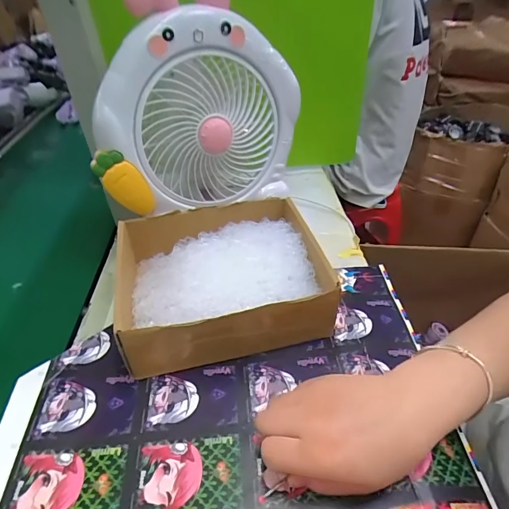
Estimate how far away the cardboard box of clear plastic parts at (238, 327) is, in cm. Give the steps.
Opposite edges: (114, 321), (337, 274)
Actual size ≈ 24.7 cm
Size in pixels = sqrt((337 - 114)^2 + (321 - 274)^2) = 228 px
Focal length ≈ 380 px
Distance = focal length * actual size / size in pixels = 380 * 24.7 / 228 = 41.2 cm
